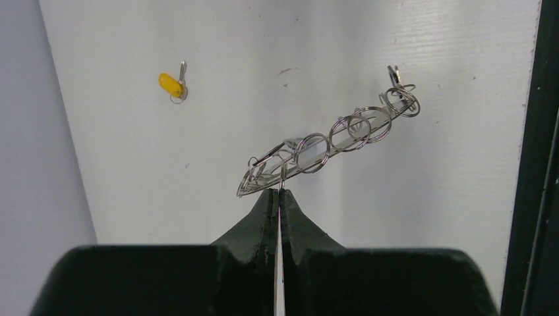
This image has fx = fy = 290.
Tell me the distance from the viewpoint to the spot at pixel <13, 180>. -> 47.5 cm.
Tell me the distance from the viewpoint to the yellow key near <169, 83>. -> 41.2 cm.
Tell me the distance from the viewpoint to the spot at pixel <426, 186>. -> 30.1 cm.
Tell me the distance from the viewpoint to the spot at pixel <370, 220>. -> 33.9 cm.
Tell me the distance from the viewpoint to the spot at pixel <63, 199>. -> 54.6 cm.
Tell me the distance from the viewpoint to the spot at pixel <546, 162>. -> 25.4 cm.
What's the z-distance of the spot at pixel <298, 118> from the camera? -> 34.4 cm.
